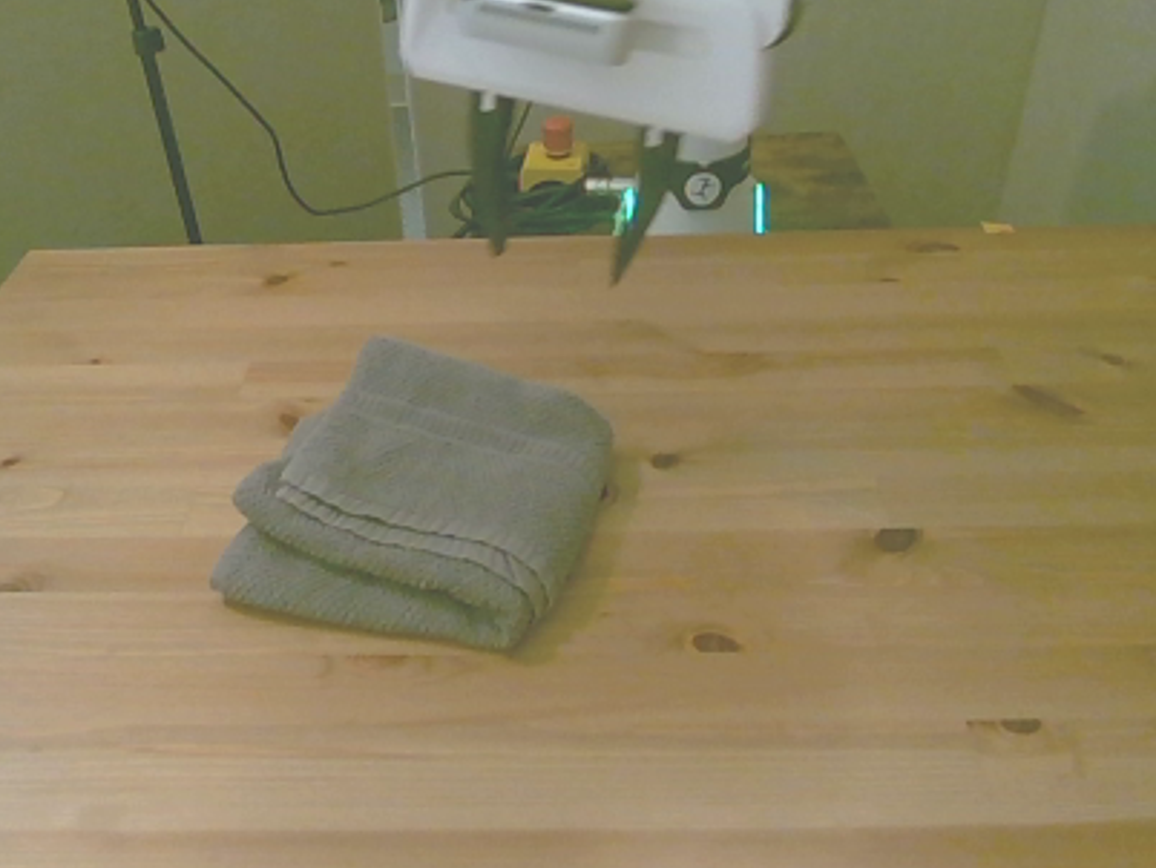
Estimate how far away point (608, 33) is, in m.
0.577
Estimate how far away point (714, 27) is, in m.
0.552
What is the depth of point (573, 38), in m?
0.582
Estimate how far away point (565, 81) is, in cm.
59.2
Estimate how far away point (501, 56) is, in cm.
60.1
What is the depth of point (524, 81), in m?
0.601
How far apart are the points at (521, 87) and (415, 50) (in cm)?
6.5
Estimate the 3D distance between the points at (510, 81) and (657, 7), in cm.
9.0
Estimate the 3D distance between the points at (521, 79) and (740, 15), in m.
0.120
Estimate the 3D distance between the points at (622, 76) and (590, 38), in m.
0.025
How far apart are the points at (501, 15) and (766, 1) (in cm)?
13.6
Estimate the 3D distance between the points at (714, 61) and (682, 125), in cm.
3.6
